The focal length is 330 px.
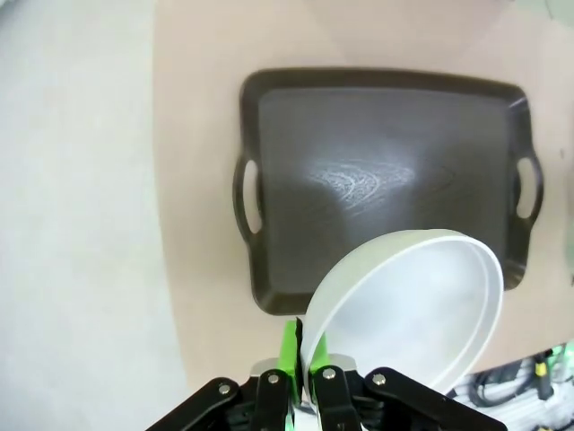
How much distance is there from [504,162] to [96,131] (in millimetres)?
643

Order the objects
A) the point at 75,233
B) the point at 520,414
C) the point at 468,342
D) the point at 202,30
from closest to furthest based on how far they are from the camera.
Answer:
1. the point at 468,342
2. the point at 202,30
3. the point at 75,233
4. the point at 520,414

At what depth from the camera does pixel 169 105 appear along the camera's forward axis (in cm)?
36.3

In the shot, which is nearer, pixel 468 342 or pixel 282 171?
pixel 468 342

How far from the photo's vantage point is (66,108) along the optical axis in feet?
1.426

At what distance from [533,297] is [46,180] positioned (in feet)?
2.982

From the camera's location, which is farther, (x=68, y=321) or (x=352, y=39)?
(x=68, y=321)

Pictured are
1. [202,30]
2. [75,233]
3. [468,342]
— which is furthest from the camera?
[75,233]

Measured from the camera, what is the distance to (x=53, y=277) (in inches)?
18.85

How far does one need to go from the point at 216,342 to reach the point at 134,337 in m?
0.196

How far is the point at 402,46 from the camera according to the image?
0.378 m

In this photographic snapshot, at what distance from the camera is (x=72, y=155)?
1.462 feet

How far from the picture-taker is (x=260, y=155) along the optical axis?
383mm

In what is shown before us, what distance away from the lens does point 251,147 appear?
0.381 m

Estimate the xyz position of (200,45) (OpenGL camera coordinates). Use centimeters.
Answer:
(-10.1, 21.9, -35.4)

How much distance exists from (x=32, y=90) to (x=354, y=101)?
1.764ft

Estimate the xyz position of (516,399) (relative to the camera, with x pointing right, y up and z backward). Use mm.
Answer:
(658, -496, -645)

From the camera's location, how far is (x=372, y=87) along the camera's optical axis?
382 millimetres

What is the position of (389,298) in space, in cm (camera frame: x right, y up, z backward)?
(5.9, -4.2, -16.8)

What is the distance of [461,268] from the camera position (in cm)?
15.9

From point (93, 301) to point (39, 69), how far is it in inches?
16.80

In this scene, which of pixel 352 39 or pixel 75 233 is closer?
pixel 352 39

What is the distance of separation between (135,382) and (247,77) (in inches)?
21.77
